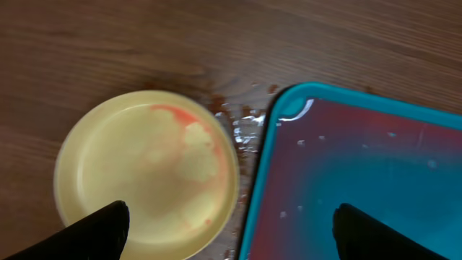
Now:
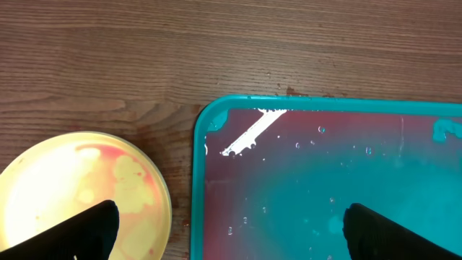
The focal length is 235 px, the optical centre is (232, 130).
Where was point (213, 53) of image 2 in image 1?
[300, 35]
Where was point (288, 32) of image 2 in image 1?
[379, 28]
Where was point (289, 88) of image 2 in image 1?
[368, 86]
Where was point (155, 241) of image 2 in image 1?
[214, 213]
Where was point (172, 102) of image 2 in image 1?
[251, 78]
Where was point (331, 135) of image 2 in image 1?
[399, 141]
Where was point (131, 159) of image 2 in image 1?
[203, 128]
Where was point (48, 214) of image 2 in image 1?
[113, 167]
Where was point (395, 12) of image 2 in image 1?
out of view
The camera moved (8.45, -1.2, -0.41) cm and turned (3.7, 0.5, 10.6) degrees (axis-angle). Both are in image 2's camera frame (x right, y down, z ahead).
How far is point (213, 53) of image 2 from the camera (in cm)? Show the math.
Same point in image 1: (300, 35)
Lens distortion: small
Without the rotation = (300, 35) rotated by (-3.7, -0.5, -10.6) degrees = (279, 42)
Shift in x = 279 − 213 = 66 px
Pixels from centre = 279 − 232 = 47 px
Depth = (focal length × move right − pixels from centre × move ahead) ÷ shift = (235 × 8.45 − 47 × (-0.41)) ÷ 66 = (1985.75 − (-19.27)) ÷ 66 = 2005.02 ÷ 66 = 30.4 cm
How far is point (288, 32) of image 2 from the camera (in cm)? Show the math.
Same point in image 1: (379, 28)
Lens distortion: small
Without the rotation = (379, 28) rotated by (-3.7, -0.5, -10.6) degrees = (353, 22)
Shift in x = 353 − 288 = 65 px
Pixels from centre = 353 − 232 = 121 px
Depth = (focal length × move right − pixels from centre × move ahead) ÷ shift = (235 × 8.45 − 121 × (-0.41)) ÷ 65 = (1985.75 − (-49.61)) ÷ 65 = 2035.36 ÷ 65 = 31.3 cm
